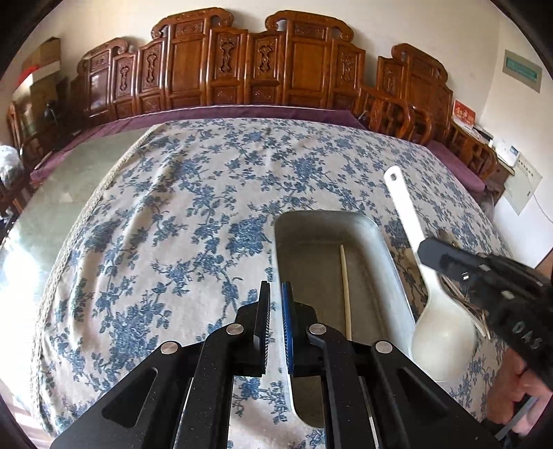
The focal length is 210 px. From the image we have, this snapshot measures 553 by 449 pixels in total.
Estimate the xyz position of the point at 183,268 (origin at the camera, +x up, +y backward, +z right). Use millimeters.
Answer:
(-39, -232, -110)

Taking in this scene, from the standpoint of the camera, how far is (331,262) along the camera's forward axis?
25.4 centimetres

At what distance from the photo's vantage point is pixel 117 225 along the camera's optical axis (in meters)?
0.263

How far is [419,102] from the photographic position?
100.4cm

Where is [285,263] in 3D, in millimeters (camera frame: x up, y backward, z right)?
(-34, -248, 11)

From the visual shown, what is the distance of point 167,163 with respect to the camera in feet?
1.214

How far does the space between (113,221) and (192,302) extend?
0.202 metres

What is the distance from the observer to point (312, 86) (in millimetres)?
1003

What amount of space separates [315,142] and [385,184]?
204 mm

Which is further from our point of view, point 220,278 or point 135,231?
point 135,231

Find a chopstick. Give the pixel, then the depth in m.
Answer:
(346, 294), 0.228 m

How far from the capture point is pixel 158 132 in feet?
1.586

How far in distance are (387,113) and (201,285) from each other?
1.026 m

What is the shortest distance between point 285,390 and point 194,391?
15.1 cm

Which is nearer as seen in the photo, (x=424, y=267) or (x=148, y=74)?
(x=424, y=267)

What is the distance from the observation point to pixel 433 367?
0.343 ft

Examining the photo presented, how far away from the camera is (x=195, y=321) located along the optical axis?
7.66 inches

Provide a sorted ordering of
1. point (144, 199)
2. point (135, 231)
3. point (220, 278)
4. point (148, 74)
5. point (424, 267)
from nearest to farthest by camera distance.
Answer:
point (424, 267) → point (220, 278) → point (135, 231) → point (144, 199) → point (148, 74)
